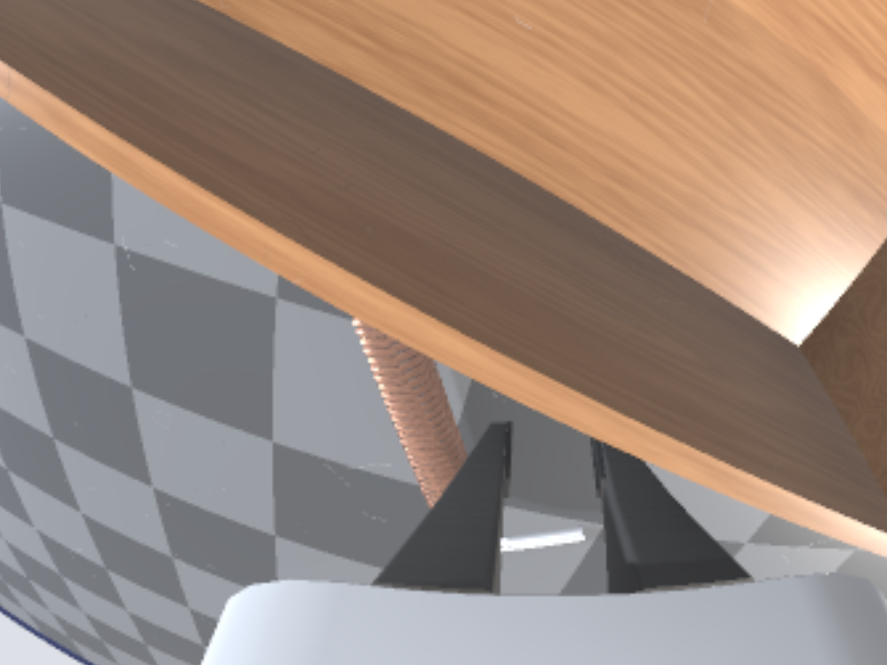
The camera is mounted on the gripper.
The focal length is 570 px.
Q: Please estimate how far the spot at column 406, row 64 lies ahead of the gripper tips along its pointing axis.
A: 1.2 cm
Q: depth of the drill bit
A: 2.5 cm B: 17.5 cm C: 4.8 cm D: 9.1 cm
A: B
Q: Say how far the tool tip is from the spot at column 303, row 427.
A: 8.1 cm B: 4.0 cm C: 5.7 cm
A: A
Q: Shift needed to aim at the spot at column 406, row 64, excluding any forward motion?
A: left by 3.3 cm, then down by 8.6 cm B: right by 3.3 cm, then up by 8.6 cm C: right by 3.3 cm, then down by 8.6 cm D: left by 3.3 cm, then up by 8.6 cm
A: D
